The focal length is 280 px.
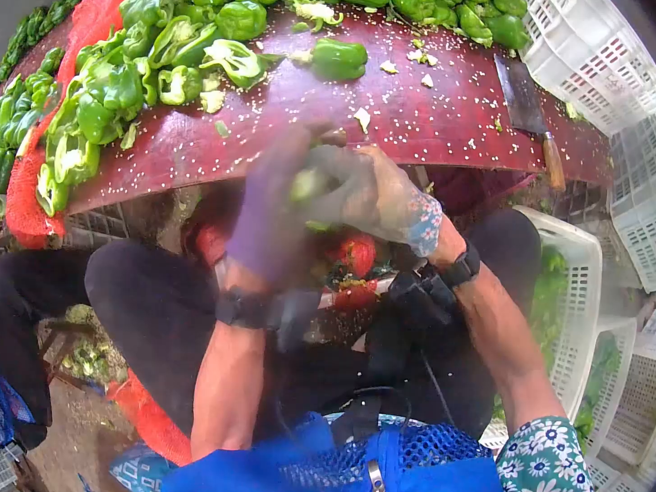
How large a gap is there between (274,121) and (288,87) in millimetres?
60

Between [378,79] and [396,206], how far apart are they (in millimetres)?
249

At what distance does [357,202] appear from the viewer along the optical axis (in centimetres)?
21.9

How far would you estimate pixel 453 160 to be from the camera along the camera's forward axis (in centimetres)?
33.8

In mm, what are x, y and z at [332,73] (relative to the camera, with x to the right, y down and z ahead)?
(15, -245, 340)

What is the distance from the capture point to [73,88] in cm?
29.3

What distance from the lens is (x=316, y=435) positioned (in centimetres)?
26.4

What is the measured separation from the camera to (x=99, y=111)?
0.264m

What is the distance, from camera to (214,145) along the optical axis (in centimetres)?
33.8

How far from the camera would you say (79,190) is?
325 mm

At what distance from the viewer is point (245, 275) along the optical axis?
0.237m

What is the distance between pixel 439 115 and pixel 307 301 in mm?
313

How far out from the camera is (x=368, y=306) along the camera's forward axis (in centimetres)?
36.9

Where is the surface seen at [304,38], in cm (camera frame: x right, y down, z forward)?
(-2.5, -33.8, 35.8)

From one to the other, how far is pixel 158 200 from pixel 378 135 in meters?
0.618

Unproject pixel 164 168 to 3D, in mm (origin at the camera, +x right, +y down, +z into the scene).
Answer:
(-227, -114, 333)
